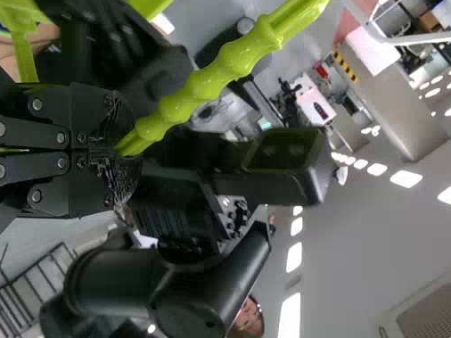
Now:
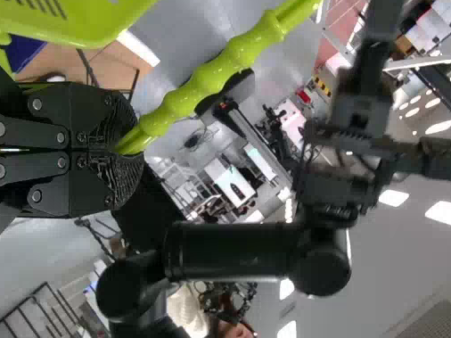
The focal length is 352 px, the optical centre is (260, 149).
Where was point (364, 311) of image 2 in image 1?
[368, 289]
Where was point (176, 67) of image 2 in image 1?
[190, 37]
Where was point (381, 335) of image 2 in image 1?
[383, 313]
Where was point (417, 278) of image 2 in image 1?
[424, 260]
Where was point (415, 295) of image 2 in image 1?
[421, 276]
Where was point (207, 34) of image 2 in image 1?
[224, 2]
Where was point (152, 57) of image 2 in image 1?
[167, 24]
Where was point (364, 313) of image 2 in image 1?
[368, 290]
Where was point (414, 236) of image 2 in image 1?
[425, 218]
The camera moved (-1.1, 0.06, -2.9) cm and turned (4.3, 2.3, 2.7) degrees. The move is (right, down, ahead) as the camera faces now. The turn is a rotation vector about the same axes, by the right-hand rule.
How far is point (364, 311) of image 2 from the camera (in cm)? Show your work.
Same point in image 1: (368, 289)
Lens distortion: small
Corrected for the turn = (368, 289) rotated by (-4.3, -2.3, -2.7) degrees = (363, 314)
Shift in y = 314 − 311 = 3 px, too small to triangulate
Depth by eye ≈ 348.5 cm
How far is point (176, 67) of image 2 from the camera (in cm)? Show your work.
Same point in image 1: (190, 37)
Lens distortion: small
Corrected for the turn = (190, 37) rotated by (-4.3, -2.3, -2.7) degrees = (172, 68)
Shift in x = 172 − 176 = -4 px, too small to triangulate
Depth by eye ≈ 268.0 cm
